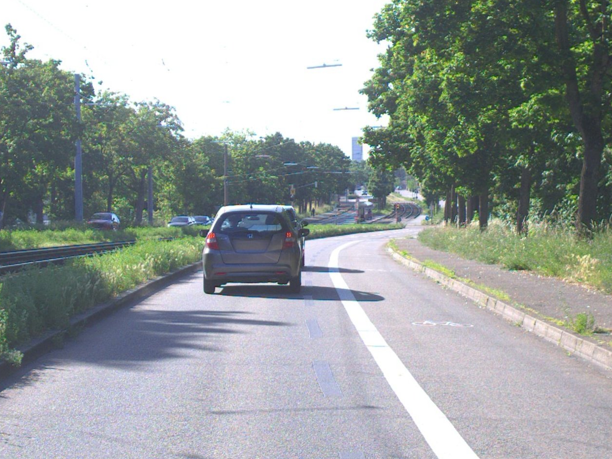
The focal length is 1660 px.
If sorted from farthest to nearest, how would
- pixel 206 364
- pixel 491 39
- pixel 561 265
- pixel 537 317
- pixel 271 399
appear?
pixel 491 39 > pixel 561 265 > pixel 537 317 > pixel 206 364 > pixel 271 399

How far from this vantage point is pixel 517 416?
1202 centimetres

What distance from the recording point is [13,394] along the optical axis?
1303cm

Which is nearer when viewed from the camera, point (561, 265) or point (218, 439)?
point (218, 439)

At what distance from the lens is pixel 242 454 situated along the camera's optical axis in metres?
9.98

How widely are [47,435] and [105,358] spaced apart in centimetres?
534

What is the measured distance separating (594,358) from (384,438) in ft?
22.8

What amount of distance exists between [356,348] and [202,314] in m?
5.70

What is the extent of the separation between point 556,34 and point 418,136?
32.6m

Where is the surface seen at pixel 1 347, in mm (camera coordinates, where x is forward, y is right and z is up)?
(14211, -2600, -997)

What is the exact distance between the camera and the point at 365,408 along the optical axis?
40.1 feet

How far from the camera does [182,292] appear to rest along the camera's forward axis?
2806 cm

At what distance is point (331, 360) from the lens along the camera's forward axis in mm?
16046

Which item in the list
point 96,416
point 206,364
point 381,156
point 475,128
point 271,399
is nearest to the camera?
point 96,416

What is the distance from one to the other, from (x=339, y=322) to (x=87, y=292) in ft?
10.4

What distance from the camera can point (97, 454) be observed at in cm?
993

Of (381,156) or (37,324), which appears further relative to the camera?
(381,156)

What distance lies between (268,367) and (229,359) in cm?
97

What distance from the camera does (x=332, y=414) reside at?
468 inches

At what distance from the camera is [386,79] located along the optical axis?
71207 millimetres

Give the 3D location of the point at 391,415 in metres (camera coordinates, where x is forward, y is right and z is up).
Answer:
(11.91, 0.61, -1.32)

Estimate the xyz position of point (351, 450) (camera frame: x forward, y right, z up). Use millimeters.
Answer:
(10252, 278, -1347)
